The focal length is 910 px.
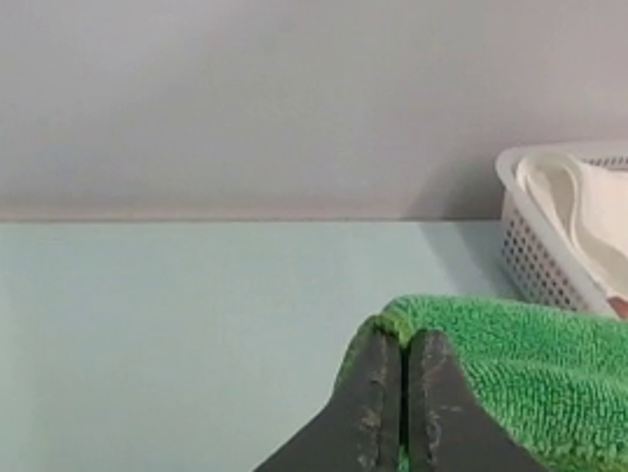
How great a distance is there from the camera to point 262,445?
2.117 feet

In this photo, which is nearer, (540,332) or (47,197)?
(540,332)

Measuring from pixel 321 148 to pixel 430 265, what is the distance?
15.2 cm

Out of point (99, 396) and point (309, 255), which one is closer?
point (99, 396)

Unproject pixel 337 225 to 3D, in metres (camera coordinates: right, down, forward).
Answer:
(0.022, -0.011, 0.837)

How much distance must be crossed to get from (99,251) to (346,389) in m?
0.642

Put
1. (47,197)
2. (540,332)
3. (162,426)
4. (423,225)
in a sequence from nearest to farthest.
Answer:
(540,332) → (162,426) → (47,197) → (423,225)

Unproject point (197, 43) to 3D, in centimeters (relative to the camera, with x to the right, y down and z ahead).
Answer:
(-8.4, -14.0, 67.3)

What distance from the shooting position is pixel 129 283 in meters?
0.719

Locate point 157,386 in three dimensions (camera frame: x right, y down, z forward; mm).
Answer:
(-109, 105, 657)

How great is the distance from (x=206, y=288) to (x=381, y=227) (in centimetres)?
19.3

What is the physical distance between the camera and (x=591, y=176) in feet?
2.647

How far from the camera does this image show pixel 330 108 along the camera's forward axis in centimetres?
75.7

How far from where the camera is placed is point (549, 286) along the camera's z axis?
0.772m

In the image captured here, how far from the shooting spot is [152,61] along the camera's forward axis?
0.675 m

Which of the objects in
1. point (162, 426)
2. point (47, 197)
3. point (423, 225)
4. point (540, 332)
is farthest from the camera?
point (423, 225)

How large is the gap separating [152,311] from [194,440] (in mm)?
117

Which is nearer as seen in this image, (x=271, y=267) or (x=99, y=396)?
(x=99, y=396)

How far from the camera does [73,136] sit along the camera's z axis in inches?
27.70

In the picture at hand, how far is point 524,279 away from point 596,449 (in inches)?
26.98

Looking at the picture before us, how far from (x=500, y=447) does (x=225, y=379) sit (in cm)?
59.5

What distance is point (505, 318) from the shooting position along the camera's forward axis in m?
0.160

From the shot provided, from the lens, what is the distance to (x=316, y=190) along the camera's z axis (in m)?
0.824
